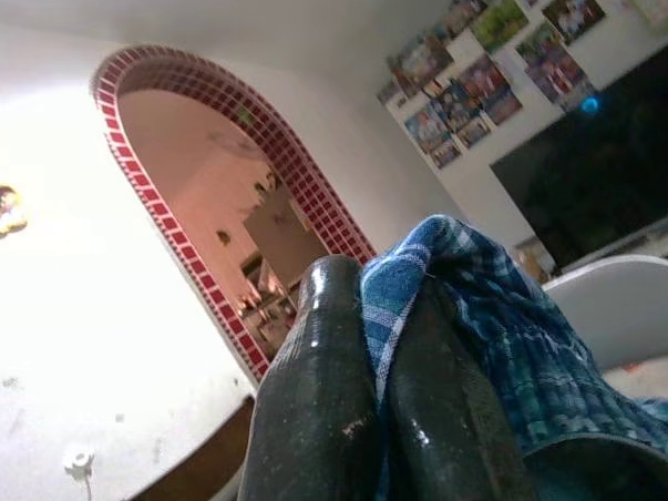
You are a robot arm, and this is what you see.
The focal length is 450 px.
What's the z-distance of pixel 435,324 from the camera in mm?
The z-distance from the camera to pixel 435,324 is 70 mm.
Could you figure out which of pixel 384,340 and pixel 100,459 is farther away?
Between pixel 100,459 and pixel 384,340, the one that lies farther from the camera is pixel 100,459.
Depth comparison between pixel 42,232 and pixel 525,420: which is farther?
Between pixel 42,232 and pixel 525,420, the greater distance from the camera belongs to pixel 42,232.
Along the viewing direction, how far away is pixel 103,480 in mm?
The camera is separated from pixel 103,480 by 908 mm.
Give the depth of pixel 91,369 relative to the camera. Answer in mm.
Pixel 91,369 is at a depth of 1028 mm.
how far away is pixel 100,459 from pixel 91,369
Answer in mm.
A string stretched from pixel 91,369 to pixel 100,459 would measure 202 mm.
